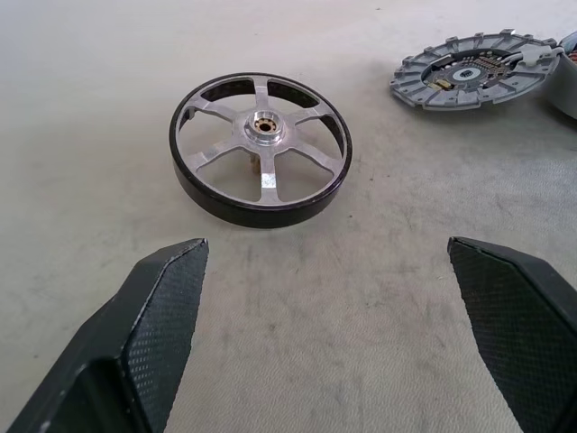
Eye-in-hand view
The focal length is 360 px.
**Question:** The spoked rotor at 261,149 or the spot at pixel 196,117: which one is nearer the camera?
**Answer:** The closer one is the spoked rotor at 261,149.

**Question:** From this vantage point, how far off is the spot at pixel 502,327, in centimetres?
**Answer:** I'd say 7.5 cm.

**Question:** Looking at this photo, what's the depth of the spot at pixel 361,225, in centimetres?
**Answer:** Around 14.8 cm.

**Question:** I'm trying to tell which is farther from the camera, the spot at pixel 510,310 or the spot at pixel 390,326.
**Answer:** That would be the spot at pixel 390,326.

**Question:** Which is farther away in this picture, the spot at pixel 491,162 or the spot at pixel 471,414?
**Answer:** The spot at pixel 491,162, it's more distant.

